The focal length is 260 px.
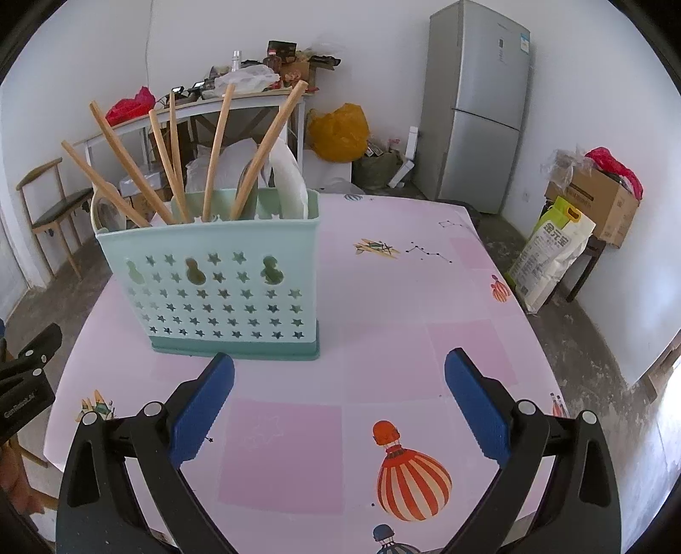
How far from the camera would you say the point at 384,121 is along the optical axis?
5.995 feet

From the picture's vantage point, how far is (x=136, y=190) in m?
1.039

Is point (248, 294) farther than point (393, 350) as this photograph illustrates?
No

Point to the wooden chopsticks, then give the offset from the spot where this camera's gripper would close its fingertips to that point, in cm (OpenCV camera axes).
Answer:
(217,149), offset (-10.2, -14.8, 5.6)

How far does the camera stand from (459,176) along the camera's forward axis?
1592 mm

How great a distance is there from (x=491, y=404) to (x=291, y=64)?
2.030 metres

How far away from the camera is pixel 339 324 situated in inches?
11.14

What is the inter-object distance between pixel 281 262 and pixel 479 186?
195.1cm

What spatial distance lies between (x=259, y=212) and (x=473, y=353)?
0.263m

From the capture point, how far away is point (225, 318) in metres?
0.206

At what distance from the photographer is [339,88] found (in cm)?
165.3

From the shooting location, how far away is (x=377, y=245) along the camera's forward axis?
0.411 m

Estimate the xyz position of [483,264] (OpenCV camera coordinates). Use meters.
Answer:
(0.245, -0.029, 0.388)

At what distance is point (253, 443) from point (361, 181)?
195.2 cm

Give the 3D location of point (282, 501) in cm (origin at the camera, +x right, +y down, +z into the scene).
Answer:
(-4.0, 16.2, 13.9)

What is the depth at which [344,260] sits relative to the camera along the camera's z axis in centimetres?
37.6

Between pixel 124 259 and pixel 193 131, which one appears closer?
pixel 124 259

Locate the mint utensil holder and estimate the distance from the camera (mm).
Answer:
[212,290], 185 mm

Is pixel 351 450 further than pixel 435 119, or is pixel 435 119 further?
pixel 435 119
